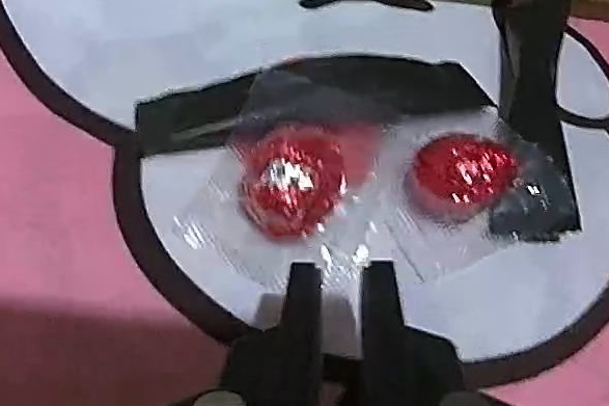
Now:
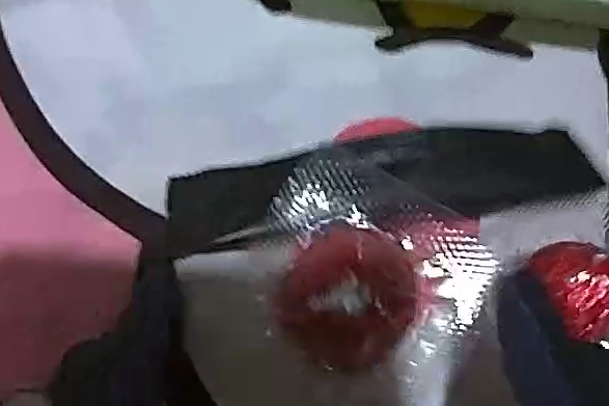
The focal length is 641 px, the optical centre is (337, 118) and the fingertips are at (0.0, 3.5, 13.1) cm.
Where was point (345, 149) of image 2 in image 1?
[273, 74]
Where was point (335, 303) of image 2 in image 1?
[268, 184]
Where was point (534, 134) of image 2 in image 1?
[433, 65]
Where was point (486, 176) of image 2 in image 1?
[390, 95]
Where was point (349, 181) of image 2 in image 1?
[277, 100]
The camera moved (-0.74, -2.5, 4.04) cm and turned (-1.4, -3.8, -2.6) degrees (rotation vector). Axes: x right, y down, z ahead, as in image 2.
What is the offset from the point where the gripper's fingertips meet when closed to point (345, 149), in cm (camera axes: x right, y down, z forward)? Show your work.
Match in image 1: (273, 74)
Lens distortion: small
Without the rotation = (273, 74) rotated by (1.4, 3.8, 2.6) degrees = (318, 57)
Parallax in y = 57 - 149 = -92 px
Pixels from centre = 57 - 118 = -61 px
Depth = (focal length × move down - pixels from centre × move ahead) / parallax = (641 × (-2.5) - (-61) × 4.04) / (-92) = (-1602.5 - (-246.44)) / (-92) = -1356.06 / (-92) = 14.7 cm
Right of the camera = (x - centre x) × depth / focal length = (345 - 337) × 14.7 / 641 = 0.2 cm
Down from the camera = (y - centre y) × depth / focal length = (149 - 118) × 14.7 / 641 = 0.7 cm
Offset = (right, down, depth) - fingertips = (0.2, 0.7, 14.7) - (0.0, 3.5, 13.1) = (0.2, -2.8, 1.6) cm
Would the fingertips close on that exact spot? no
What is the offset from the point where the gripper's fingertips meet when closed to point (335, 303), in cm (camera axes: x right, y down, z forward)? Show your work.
Match in image 1: (268, 184)
Lens distortion: small
Without the rotation = (268, 184) rotated by (1.4, 3.8, 2.6) degrees = (308, 166)
Parallax in y = 166 - 303 = -137 px
Pixels from centre = 166 - 118 = 48 px
Depth = (focal length × move down - pixels from centre × move ahead) / parallax = (641 × (-2.5) - 48 × 4.04) / (-137) = (-1602.5 - 193.92) / (-137) = -1796.42 / (-137) = 13.1 cm
Right of the camera = (x - centre x) × depth / focal length = (335 - 337) × 13.1 / 641 = 0.0 cm
Down from the camera = (y - centre y) × depth / focal length = (303 - 118) × 13.1 / 641 = 3.8 cm
Offset = (right, down, depth) - fingertips = (0.0, 3.8, 13.1) - (0.0, 3.5, 13.1) = (0.0, 0.3, 0.0) cm
Would the fingertips close on that exact spot? yes
